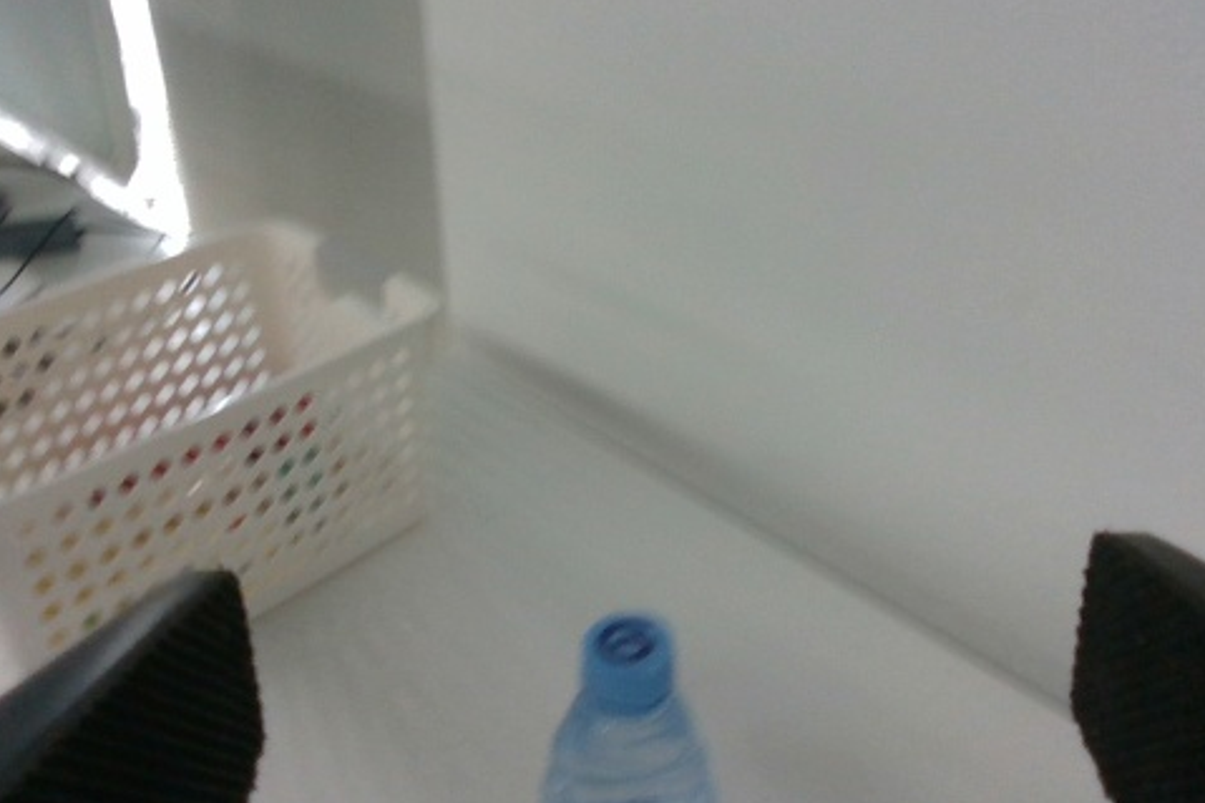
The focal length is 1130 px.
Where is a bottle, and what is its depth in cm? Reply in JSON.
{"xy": [630, 751], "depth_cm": 38.9}
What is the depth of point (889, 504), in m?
0.651
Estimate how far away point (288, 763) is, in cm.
55.9
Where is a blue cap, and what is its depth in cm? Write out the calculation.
Pixel: (630, 648)
Edges: (582, 664), (672, 664)
Size in pixels = 672 - 582 = 90 px
Actual size ≈ 3.0 cm
Distance = focal length × actual size / size in pixels = 1130 × 3.0 / 90 = 37.7 cm
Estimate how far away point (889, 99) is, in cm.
55.8
